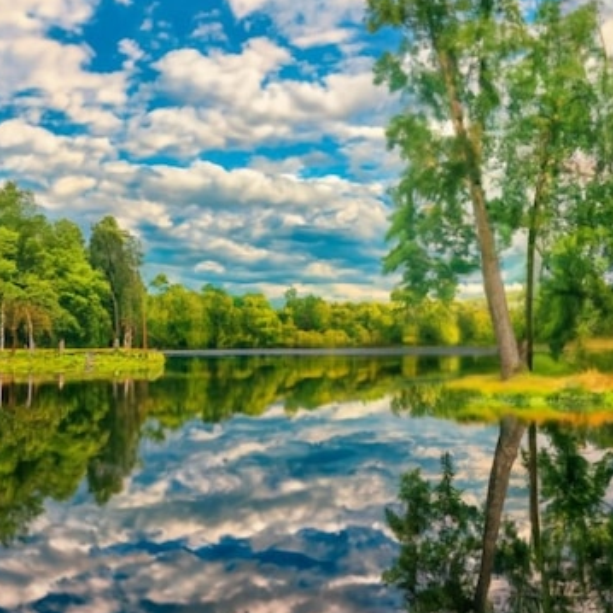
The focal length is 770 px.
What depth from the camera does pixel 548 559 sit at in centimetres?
851

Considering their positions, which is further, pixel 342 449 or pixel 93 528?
pixel 342 449

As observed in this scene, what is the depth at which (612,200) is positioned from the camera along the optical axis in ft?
92.2

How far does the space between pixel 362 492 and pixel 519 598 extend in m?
5.57

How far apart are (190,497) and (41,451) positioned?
5.91m

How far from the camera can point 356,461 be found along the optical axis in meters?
15.8

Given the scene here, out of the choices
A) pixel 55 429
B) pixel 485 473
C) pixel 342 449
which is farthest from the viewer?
pixel 55 429

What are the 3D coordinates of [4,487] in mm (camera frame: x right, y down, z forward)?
(-5143, 3084, 12670)

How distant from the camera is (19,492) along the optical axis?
12.3 metres

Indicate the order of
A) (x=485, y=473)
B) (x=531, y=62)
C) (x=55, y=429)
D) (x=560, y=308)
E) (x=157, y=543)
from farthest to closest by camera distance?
(x=560, y=308) → (x=531, y=62) → (x=55, y=429) → (x=485, y=473) → (x=157, y=543)

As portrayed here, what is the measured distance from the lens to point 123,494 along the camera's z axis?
1236cm

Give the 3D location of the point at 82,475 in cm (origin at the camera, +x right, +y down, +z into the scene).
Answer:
(-414, 313, 1389)

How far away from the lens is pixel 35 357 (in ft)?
206

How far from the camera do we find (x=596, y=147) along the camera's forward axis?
28.9 meters

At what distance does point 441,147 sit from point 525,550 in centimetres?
2175

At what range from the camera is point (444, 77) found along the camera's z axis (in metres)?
28.8

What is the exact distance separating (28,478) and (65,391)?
23228mm

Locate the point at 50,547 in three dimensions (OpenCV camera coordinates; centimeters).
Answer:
(-310, 291, 906)

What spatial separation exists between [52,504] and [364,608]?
6.09 metres

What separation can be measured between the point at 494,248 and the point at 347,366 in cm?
3939

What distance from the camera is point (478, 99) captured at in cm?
2871

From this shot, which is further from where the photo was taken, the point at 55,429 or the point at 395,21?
the point at 395,21
